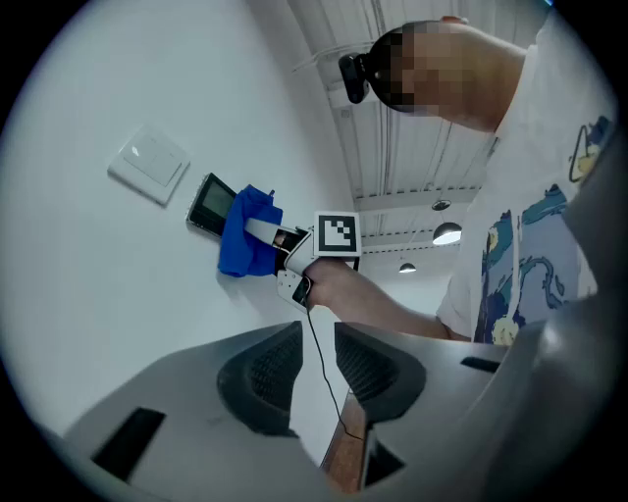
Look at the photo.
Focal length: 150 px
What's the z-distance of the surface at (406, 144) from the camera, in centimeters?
Its depth is about 119.5 cm.
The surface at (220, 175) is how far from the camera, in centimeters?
Estimated at 22.1 cm.
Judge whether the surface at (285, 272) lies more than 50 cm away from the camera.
no
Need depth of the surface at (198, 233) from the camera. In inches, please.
It's roughly 7.2 in from the lens.
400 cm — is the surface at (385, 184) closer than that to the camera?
yes
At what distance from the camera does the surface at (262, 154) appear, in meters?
It's about 0.336 m away.
